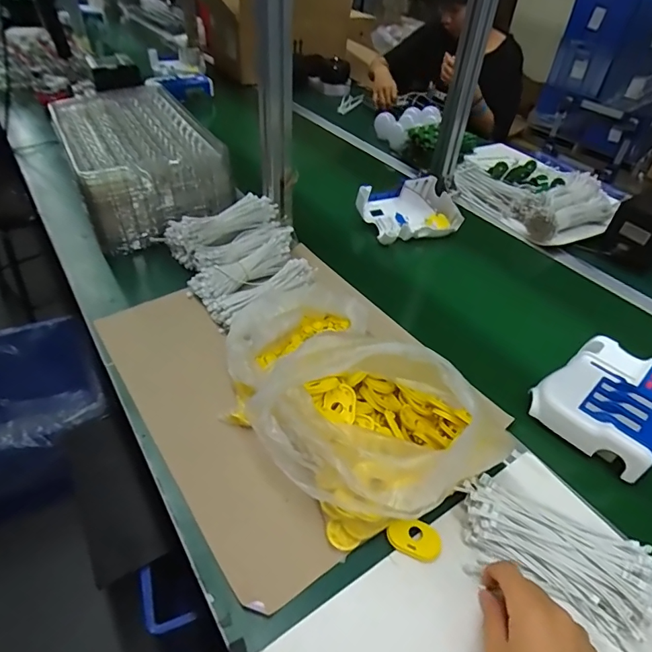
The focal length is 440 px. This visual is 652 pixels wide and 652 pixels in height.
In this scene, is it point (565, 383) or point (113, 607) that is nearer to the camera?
point (565, 383)

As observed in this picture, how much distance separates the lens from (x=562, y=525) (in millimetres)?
441

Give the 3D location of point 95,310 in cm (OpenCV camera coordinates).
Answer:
(-42.1, -2.8, 80.6)

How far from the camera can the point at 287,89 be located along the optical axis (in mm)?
686

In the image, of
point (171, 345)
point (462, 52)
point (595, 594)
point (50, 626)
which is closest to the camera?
point (595, 594)

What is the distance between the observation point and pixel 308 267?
714 mm

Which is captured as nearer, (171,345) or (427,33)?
(171,345)

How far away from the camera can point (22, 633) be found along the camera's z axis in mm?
1041

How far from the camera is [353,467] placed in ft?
1.460

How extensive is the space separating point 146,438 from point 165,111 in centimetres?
78.0

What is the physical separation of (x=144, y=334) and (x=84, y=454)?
0.493 m

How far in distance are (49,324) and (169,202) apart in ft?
2.364

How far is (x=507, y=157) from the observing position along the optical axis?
3.864ft

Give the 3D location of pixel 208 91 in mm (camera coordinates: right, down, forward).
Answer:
(-392, -782, 1467)

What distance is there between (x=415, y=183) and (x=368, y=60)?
3.784 ft

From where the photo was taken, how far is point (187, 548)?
435mm

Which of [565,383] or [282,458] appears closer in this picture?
[282,458]

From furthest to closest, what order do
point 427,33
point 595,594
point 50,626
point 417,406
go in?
point 427,33, point 50,626, point 417,406, point 595,594

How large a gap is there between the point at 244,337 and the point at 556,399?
398 millimetres

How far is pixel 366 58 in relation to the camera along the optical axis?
1778mm

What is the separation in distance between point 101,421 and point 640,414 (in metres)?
1.041

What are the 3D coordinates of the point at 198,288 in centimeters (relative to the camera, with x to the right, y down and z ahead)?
(-19.9, -5.8, 68.9)

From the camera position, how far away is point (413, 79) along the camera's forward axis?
5.625 feet
